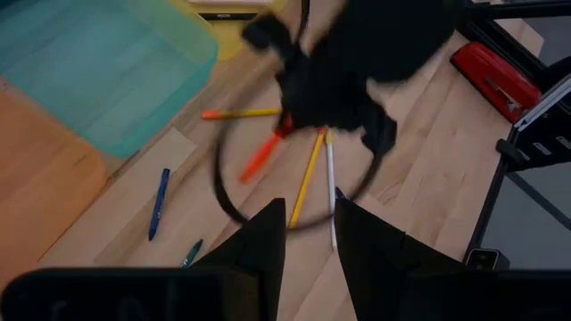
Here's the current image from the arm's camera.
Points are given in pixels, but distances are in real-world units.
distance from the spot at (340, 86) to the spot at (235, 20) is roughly 30.9 cm
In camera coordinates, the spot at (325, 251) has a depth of 39.7 cm.
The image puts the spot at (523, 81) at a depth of 53.0 cm.
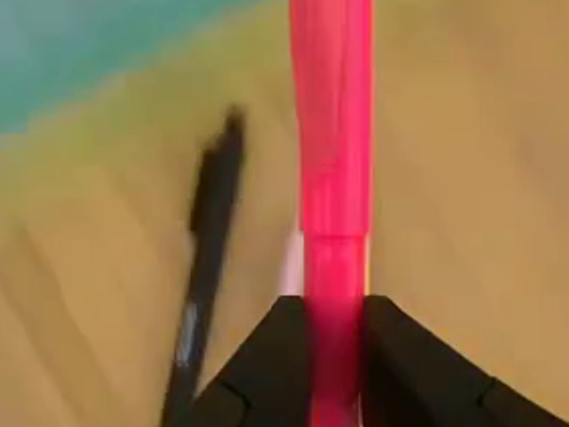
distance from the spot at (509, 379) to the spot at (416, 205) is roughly 6.8 cm
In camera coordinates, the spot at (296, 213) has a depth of 21.9 cm.
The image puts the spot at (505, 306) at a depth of 22.3 cm.
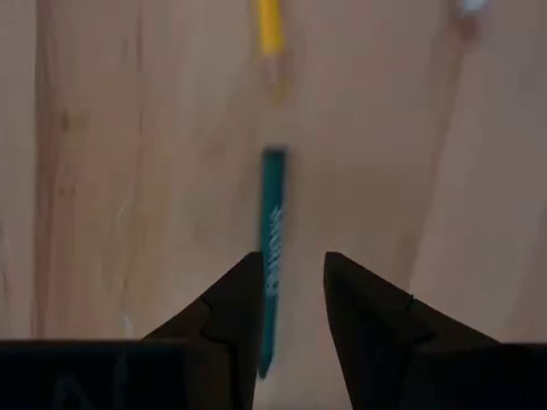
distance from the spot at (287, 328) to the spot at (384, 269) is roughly 4.3 cm
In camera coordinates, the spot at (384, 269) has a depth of 13.9 cm.
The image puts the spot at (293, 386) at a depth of 14.5 cm.
